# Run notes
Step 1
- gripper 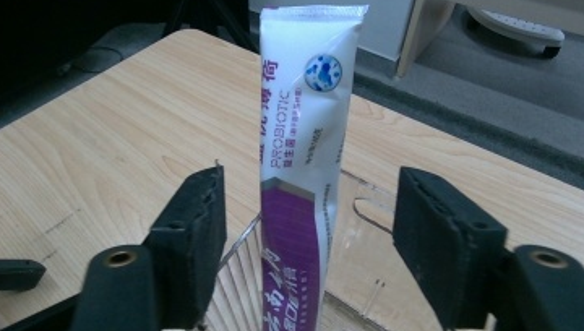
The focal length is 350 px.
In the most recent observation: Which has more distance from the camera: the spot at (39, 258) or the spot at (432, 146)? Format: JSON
{"value": "spot at (432, 146)"}
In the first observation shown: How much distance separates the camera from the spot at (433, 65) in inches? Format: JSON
{"value_in": 56.0}
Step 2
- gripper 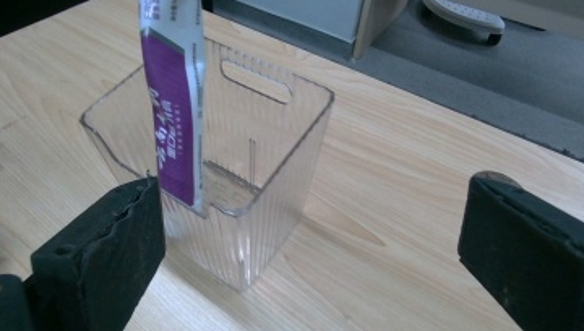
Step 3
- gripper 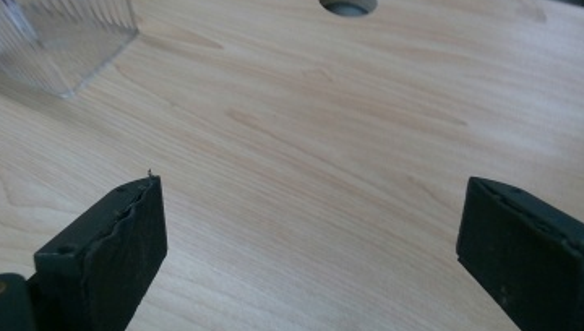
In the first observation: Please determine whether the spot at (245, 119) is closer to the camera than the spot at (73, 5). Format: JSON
{"value": true}
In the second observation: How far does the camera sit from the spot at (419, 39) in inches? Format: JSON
{"value_in": 62.1}
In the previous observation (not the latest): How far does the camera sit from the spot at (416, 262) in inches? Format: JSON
{"value_in": 10.2}
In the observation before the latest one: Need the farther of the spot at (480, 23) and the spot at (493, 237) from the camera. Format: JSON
{"value": "spot at (480, 23)"}
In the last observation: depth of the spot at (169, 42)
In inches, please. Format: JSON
{"value_in": 10.2}
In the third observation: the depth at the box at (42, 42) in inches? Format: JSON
{"value_in": 7.5}
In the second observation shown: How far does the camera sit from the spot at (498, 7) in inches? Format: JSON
{"value_in": 43.0}
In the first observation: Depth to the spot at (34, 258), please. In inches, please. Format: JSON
{"value_in": 9.8}
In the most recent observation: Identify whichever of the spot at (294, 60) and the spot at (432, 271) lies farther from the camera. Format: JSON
{"value": "spot at (294, 60)"}
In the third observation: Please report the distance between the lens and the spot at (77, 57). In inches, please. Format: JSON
{"value_in": 8.5}
